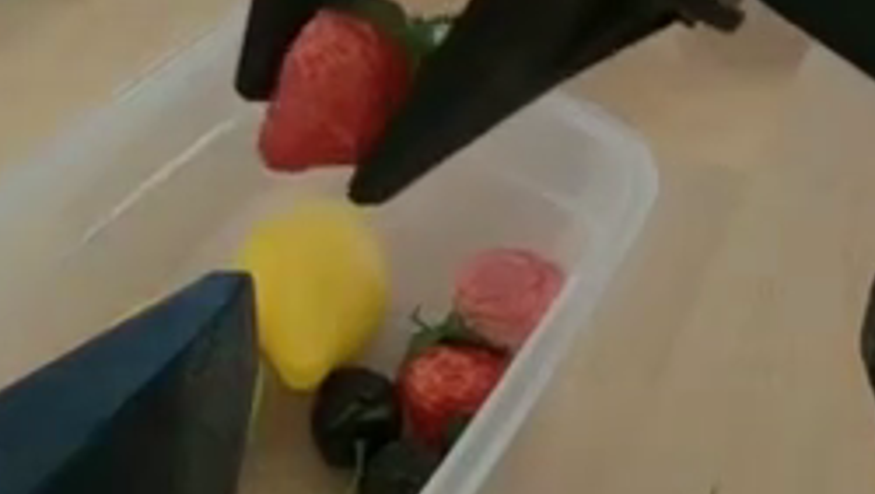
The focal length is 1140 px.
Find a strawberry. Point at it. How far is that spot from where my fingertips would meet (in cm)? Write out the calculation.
Where the fingertips would meet: at (563, 331), depth: about 11.0 cm
Strawberry: at (358, 47), depth: about 22.1 cm
Forward = object depth - fingertip depth = 22.1 - 11.0 = 11.1 cm
Right of the fingertips: about -3.0 cm
Down from the fingertips: about -3.6 cm
Straight-line distance = sqrt(forward^2 + right^2 + down^2) = sqrt(11.1^2 + (-3.0)^2 + (-3.6)^2) = 12.0 cm
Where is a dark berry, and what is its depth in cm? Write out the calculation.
Location: (358, 404)
Edges: (357, 369), (357, 460)
Size in pixels = 460 - 369 = 91 px
True size: about 2.3 cm
Distance from the camera = focal length * true size / size in pixels = 1140 * 2.3 / 91 = 28.8 cm
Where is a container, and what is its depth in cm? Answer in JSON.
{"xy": [117, 215], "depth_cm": 26.8}
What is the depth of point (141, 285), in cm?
28.3
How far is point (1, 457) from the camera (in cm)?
7.0
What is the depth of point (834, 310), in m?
0.363
